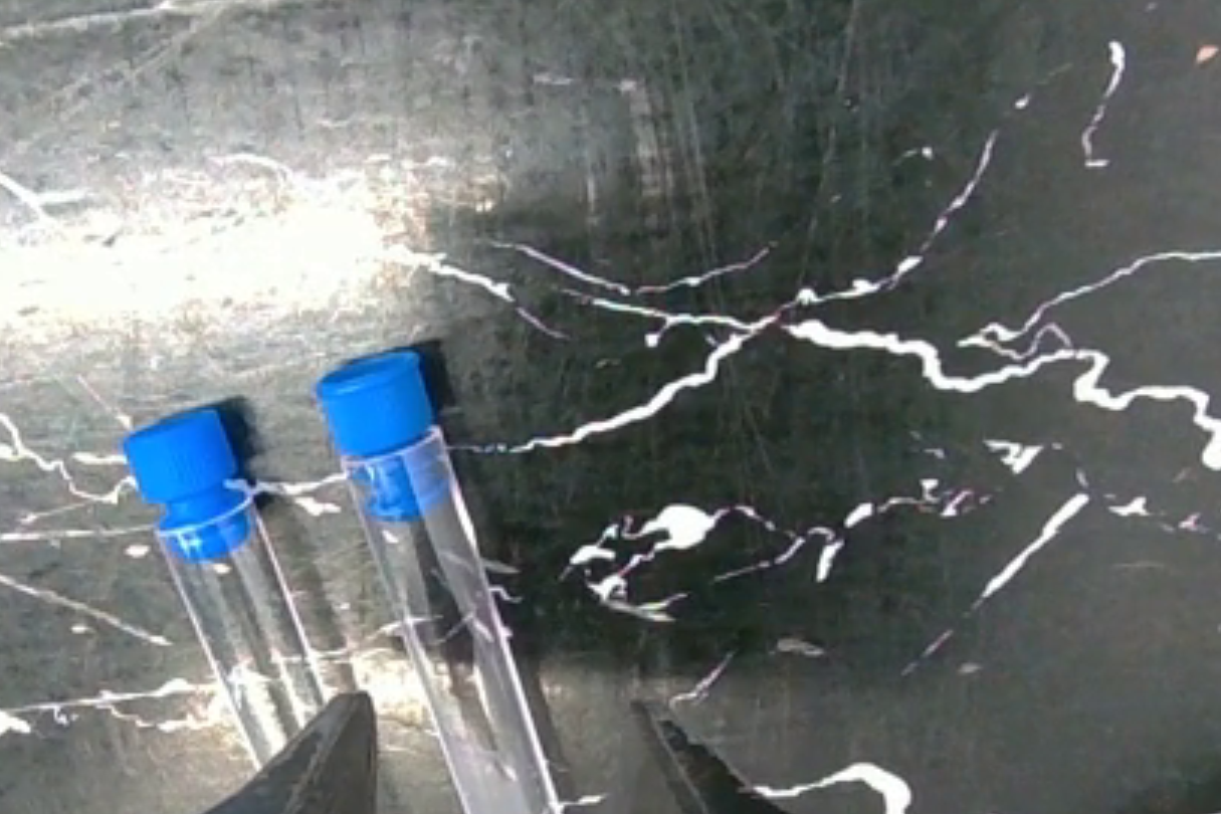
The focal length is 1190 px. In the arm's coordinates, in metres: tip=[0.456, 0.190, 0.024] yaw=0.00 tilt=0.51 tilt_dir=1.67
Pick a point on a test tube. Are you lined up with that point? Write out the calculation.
Test tube: pixel (372, 399)
Where the gripper would land: (501, 674)
Gap right in the picture ≈ -0.015 m
Gap up in the picture ≈ 0.040 m
Picture right, in the arm's axes = (cos(yaw), sin(yaw)) = (cos(0.00), sin(0.00)) = (1.000, 0.000)
Picture up, in the arm's axes = (-sin(yaw), cos(yaw)) = (0.000, 1.000)
Move = gap right × picture right + gap up × picture up = -0.015 × (1.000, 0.000) + 0.040 × (0.000, 1.000) = (-0.015, 0.040) m
Goal = tip + move = (0.456, 0.190) + (-0.015, 0.040) = (0.441, 0.230) m
Distance to move = √((-0.015)² + 0.040²) = 0.043 m
Lined up (within 0.02 m)? 0.043 ≥ 0.02, so no
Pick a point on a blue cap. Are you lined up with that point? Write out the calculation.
Blue cap: pixel (185, 468)
Where the gripper would land: (501, 674)
Gap right in the picture ≈ -0.038 m
Gap up in the picture ≈ 0.031 m
Picture right, in the arm's axes = (cos(yaw), sin(yaw)) = (cos(0.00), sin(0.00)) = (1.000, 0.000)
Picture up, in the arm's axes = (-sin(yaw), cos(yaw)) = (0.000, 1.000)
Move = gap right × picture right + gap up × picture up = -0.038 × (1.000, 0.000) + 0.031 × (0.000, 1.000) = (-0.038, 0.031) m
Goal = tip + move = (0.456, 0.190) + (-0.038, 0.031) = (0.418, 0.221) m
Distance to move = √((-0.038)² + 0.031²) = 0.049 m
Lined up (within 0.02 m)? 0.049 ≥ 0.02, so no
